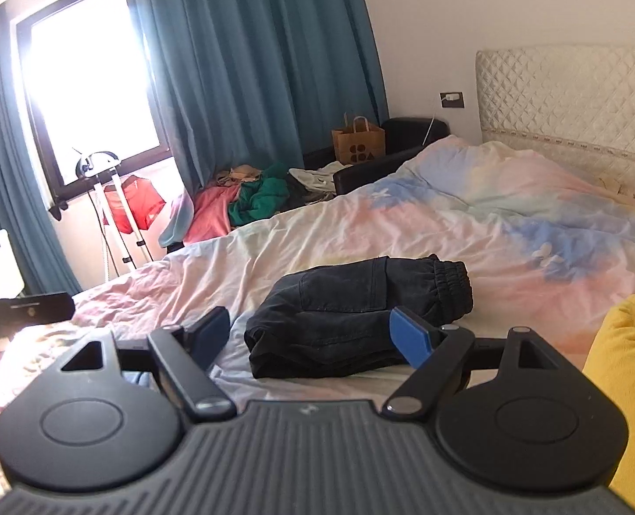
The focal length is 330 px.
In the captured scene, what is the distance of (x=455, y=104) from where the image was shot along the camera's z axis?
4.604 feet

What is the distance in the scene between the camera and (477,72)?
1080 mm

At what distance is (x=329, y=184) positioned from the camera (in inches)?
62.23

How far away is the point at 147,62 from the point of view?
1587mm

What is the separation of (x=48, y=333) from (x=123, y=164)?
1.437 meters

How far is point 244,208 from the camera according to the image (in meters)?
1.563

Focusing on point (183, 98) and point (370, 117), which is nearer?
point (183, 98)

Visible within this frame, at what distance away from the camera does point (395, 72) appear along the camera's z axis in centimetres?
172.9

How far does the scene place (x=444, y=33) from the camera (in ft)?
3.977

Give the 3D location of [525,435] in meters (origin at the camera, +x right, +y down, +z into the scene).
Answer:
(0.038, 0.033, 0.045)

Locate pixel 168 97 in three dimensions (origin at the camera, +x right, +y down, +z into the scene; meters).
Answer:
(-0.816, -0.863, 1.497)

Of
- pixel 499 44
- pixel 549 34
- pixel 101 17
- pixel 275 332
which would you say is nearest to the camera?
pixel 275 332

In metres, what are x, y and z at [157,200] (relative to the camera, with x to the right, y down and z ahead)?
(-0.827, -0.284, 1.531)

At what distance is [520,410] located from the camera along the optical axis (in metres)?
0.051

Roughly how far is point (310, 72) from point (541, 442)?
2.106m

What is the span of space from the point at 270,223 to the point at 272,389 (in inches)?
24.48

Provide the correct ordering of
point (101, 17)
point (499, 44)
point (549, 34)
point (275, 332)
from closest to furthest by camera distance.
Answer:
point (275, 332), point (549, 34), point (499, 44), point (101, 17)

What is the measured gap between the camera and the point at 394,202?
3.133 ft

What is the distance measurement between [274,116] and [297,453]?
2.001m

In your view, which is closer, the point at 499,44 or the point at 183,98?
the point at 499,44

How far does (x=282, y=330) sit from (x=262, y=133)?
1620 millimetres

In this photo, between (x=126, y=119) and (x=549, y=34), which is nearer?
(x=549, y=34)

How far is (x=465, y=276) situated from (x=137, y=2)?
2136 mm
